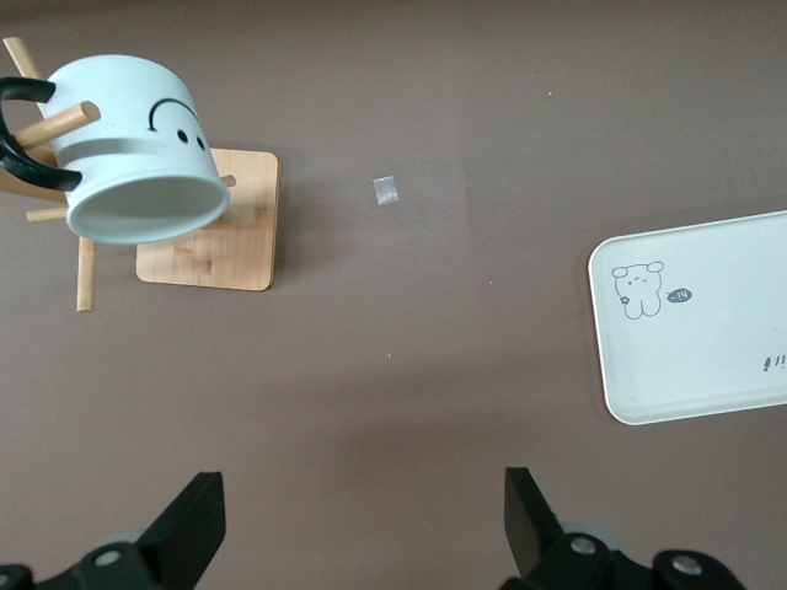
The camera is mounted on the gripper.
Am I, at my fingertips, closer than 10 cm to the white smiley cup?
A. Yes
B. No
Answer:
B
